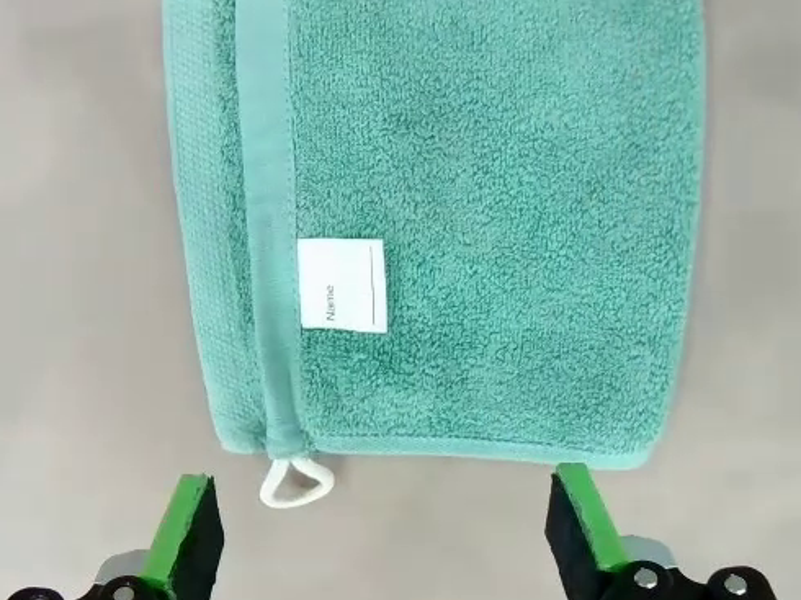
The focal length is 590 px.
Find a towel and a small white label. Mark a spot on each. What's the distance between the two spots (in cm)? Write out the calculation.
Towel: at (435, 118), depth: about 18.7 cm
Small white label: at (340, 270), depth: about 20.6 cm
Offset in the image plane: about 5.8 cm
Depth offset = 20.6 - 18.7 = 1.9 cm
Total distance = sqrt(offset in the image plane^2 + depth offset^2) = sqrt(5.8^2 + 1.9^2) = 6.1 cm
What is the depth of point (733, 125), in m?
0.182
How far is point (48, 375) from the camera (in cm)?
22.7
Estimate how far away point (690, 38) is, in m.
0.171
